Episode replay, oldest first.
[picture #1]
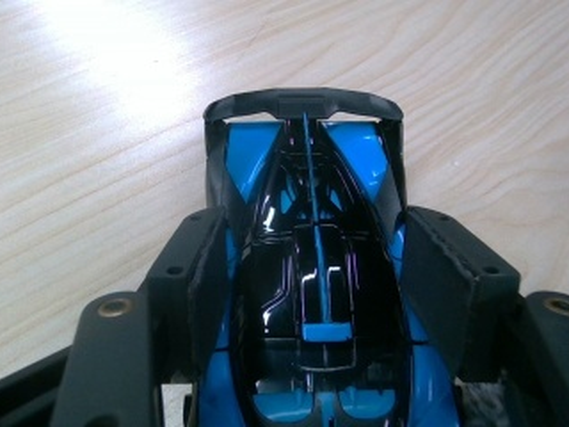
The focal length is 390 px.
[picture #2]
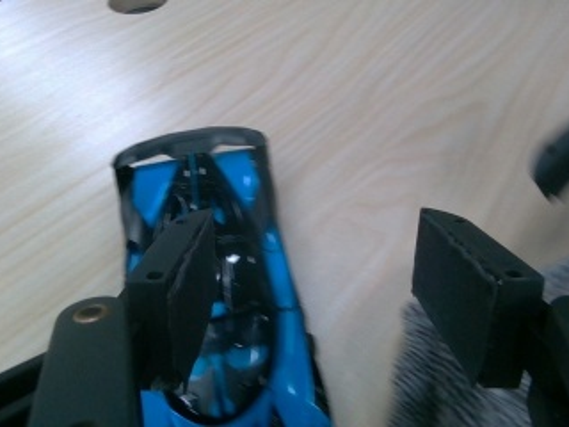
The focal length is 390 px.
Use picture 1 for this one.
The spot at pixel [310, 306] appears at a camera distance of 7.8 cm.
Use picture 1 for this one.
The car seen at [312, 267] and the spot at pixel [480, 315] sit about 3.3 cm from each other.
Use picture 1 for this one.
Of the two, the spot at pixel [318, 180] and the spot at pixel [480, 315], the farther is the spot at pixel [318, 180].
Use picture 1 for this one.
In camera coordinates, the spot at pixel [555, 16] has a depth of 24.1 cm.
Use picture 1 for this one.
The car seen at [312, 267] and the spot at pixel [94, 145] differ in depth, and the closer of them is the car seen at [312, 267].
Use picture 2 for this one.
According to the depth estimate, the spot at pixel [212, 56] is 27.0 cm from the camera.
